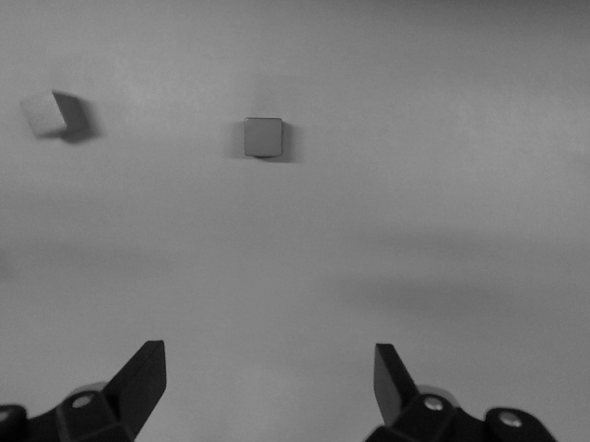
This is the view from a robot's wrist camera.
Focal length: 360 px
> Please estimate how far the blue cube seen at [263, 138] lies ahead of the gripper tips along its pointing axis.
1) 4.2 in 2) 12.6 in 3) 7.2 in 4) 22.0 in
2
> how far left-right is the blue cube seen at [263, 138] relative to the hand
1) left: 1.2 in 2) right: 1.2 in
1
